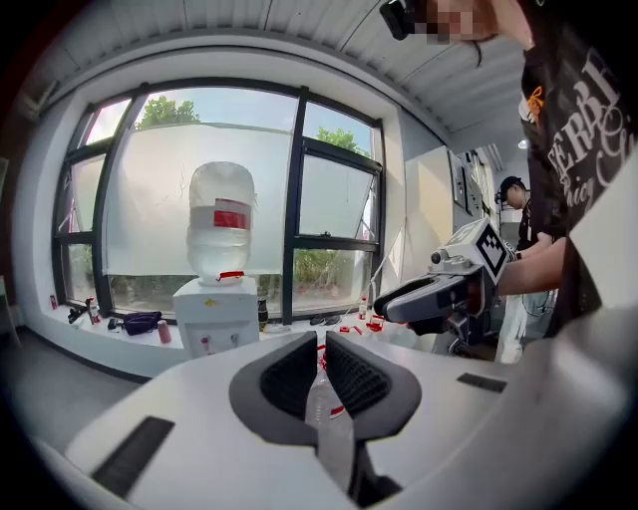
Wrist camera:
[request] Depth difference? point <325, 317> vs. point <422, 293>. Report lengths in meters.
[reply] 1.14
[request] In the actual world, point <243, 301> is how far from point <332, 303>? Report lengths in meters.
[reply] 1.09
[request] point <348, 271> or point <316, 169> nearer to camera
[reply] point <316, 169>
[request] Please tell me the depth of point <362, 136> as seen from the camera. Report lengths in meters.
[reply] 1.43
